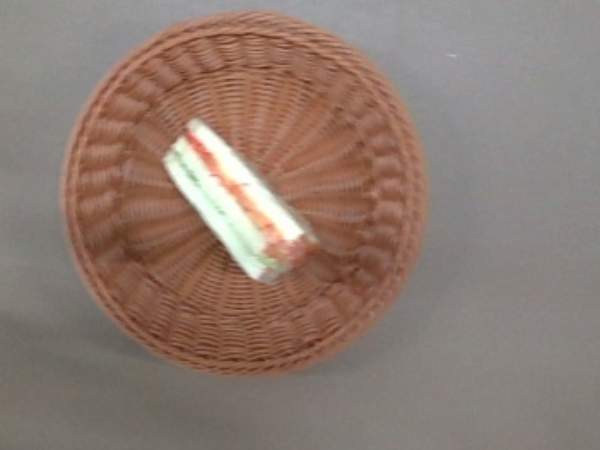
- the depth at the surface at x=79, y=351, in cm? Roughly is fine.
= 60
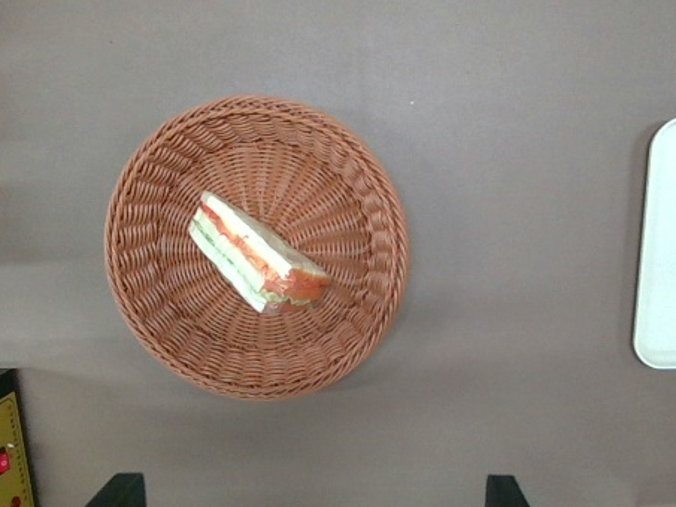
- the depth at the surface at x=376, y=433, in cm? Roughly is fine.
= 64
